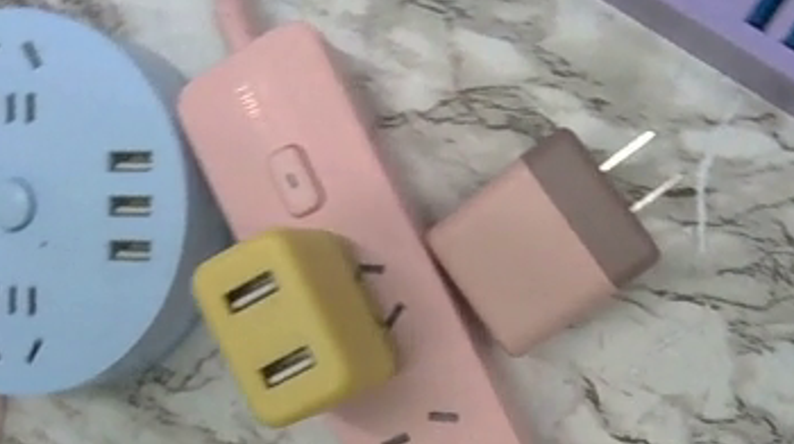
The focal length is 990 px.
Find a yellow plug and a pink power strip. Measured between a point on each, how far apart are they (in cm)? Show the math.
Yellow plug: at (289, 311), depth ≈ 20.9 cm
Pink power strip: at (268, 109), depth ≈ 25.4 cm
Difference in the image plane ≈ 5.6 cm
Depth difference = 25.4 - 20.9 = 4.5 cm
Distance = √(difference in the image plane² + depth difference²) = √(5.6² + 4.5²) = 7.2 cm
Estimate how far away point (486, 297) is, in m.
0.247
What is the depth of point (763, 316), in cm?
25.6
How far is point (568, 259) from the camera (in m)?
0.240
